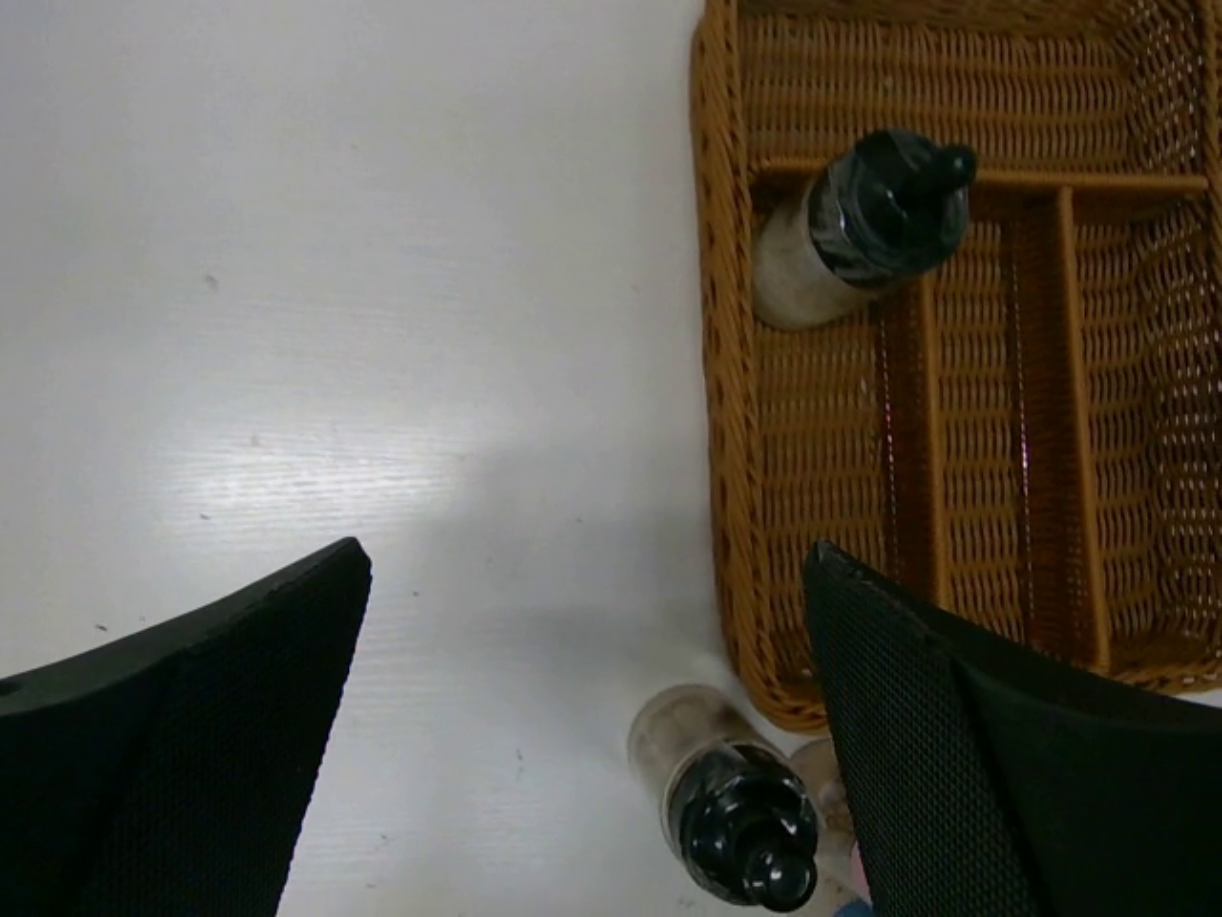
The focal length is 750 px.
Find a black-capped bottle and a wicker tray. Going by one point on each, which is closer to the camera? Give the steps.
Black-capped bottle: pixel (739, 822), depth ≈ 28.4 cm
Wicker tray: pixel (999, 434), depth ≈ 43.0 cm
Comparison: 28.4 < 43.0
Answer: black-capped bottle
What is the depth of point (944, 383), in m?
0.425
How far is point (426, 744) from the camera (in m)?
0.379
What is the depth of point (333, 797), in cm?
37.0
